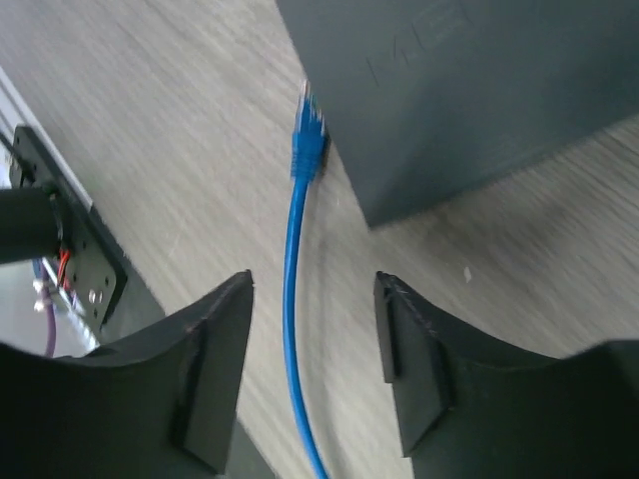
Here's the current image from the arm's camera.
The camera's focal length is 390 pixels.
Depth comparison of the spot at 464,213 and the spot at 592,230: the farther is the spot at 464,213.
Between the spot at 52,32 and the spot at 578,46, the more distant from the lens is the spot at 52,32.
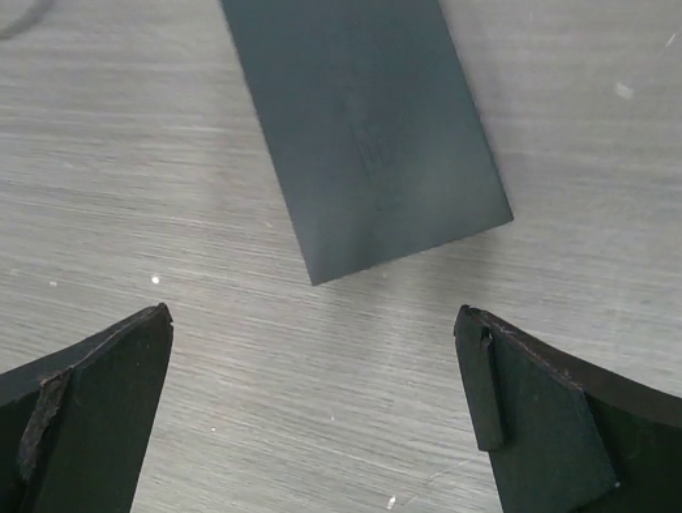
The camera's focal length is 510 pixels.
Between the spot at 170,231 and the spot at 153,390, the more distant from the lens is the spot at 170,231.
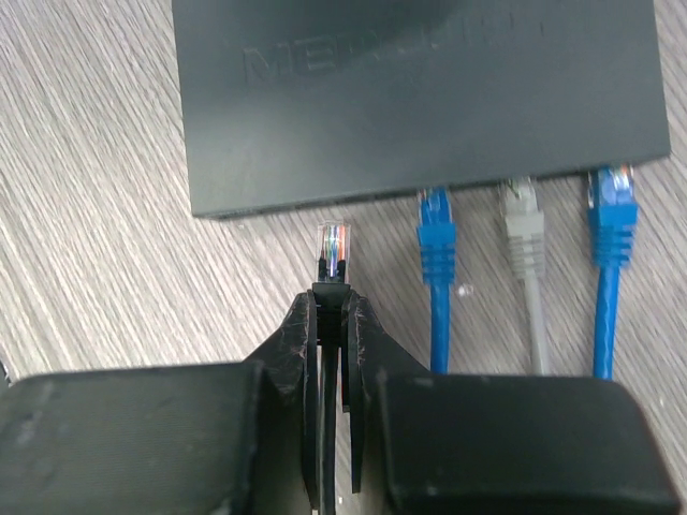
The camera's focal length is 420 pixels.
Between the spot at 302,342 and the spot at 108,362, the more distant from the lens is the spot at 108,362.
